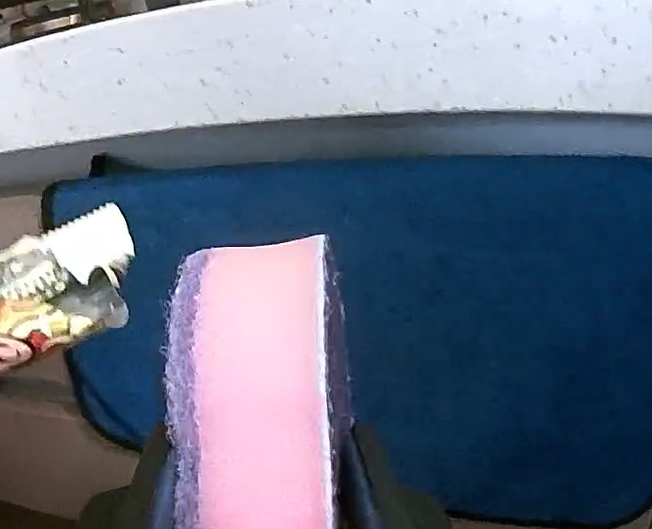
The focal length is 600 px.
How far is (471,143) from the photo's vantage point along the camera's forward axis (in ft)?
0.862

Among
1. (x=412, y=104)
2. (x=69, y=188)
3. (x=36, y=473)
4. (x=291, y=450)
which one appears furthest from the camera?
(x=36, y=473)

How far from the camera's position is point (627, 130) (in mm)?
240

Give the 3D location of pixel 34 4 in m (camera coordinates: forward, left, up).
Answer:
(0.494, 0.275, 0.256)

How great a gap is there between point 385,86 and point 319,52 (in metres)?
0.029

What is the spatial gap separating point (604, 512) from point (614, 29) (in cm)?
26.4

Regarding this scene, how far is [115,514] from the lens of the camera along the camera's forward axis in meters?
0.086

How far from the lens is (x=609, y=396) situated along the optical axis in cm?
27.8

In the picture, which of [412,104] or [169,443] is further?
[412,104]

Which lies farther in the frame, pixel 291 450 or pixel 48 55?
pixel 48 55

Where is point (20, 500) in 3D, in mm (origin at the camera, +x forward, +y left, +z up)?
(434, 255, -200)

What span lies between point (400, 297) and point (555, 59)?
13.0cm

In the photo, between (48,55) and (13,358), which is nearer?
(13,358)

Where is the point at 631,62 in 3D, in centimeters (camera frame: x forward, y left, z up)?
(20.2, -11.9, 7.8)

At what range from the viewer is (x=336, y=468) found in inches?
4.05

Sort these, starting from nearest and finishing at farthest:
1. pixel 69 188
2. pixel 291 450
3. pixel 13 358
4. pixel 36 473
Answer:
pixel 291 450, pixel 13 358, pixel 69 188, pixel 36 473

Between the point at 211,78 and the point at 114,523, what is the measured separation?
0.634 ft

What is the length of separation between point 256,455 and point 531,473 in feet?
0.847

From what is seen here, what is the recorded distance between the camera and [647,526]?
1.047 ft

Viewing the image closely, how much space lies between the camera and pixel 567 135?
0.248 metres

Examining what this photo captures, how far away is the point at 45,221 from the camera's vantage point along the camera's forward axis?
0.989ft

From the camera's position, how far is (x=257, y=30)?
225mm

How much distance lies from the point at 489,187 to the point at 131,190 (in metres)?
0.172
